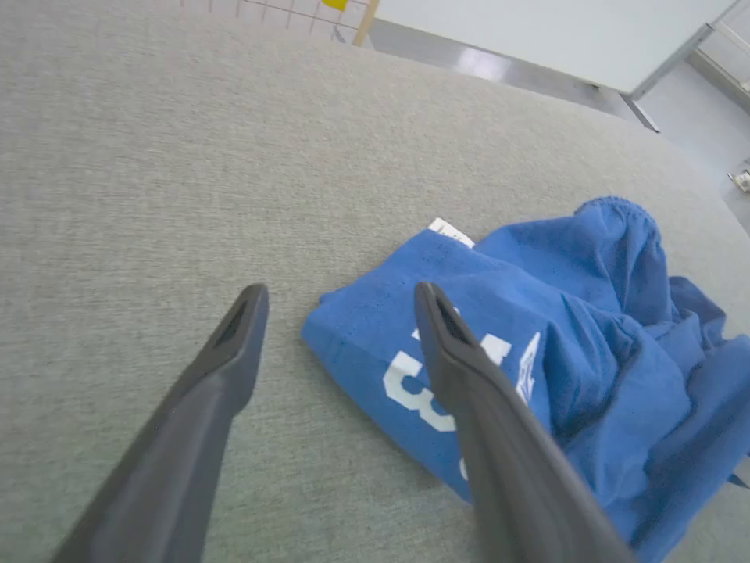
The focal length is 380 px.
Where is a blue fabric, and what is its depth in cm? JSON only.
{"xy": [659, 399], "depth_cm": 15.0}
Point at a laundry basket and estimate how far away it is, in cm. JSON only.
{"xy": [347, 30], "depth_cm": 76.7}
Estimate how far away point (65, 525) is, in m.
0.10
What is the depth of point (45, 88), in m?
0.17
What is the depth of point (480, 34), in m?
1.02
